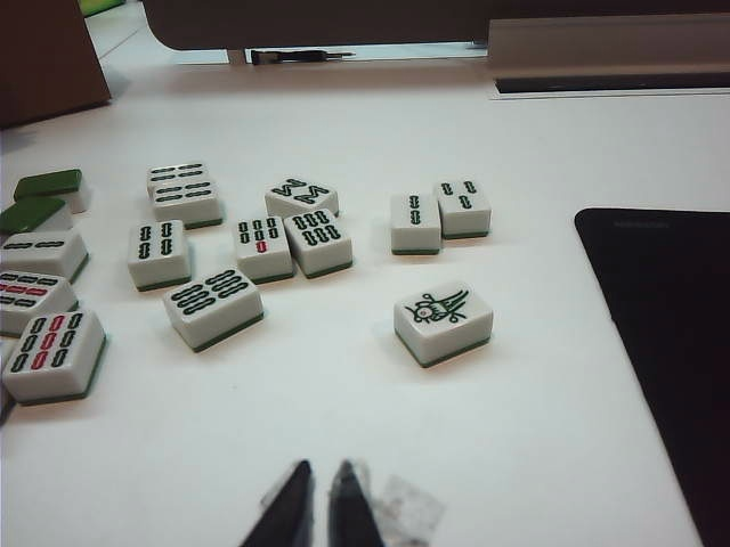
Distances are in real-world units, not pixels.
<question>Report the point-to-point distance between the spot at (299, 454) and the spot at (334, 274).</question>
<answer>The spot at (299, 454) and the spot at (334, 274) sit about 12.8 cm from each other.</answer>
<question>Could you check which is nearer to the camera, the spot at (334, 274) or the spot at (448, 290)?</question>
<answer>Checking the spot at (334, 274) against the spot at (448, 290), the one with less depth is the spot at (448, 290).</answer>
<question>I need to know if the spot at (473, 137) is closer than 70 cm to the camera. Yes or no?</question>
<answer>Yes</answer>
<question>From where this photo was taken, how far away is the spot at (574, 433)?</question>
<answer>Measured from the camera, the spot at (574, 433) is 23.3 cm away.</answer>
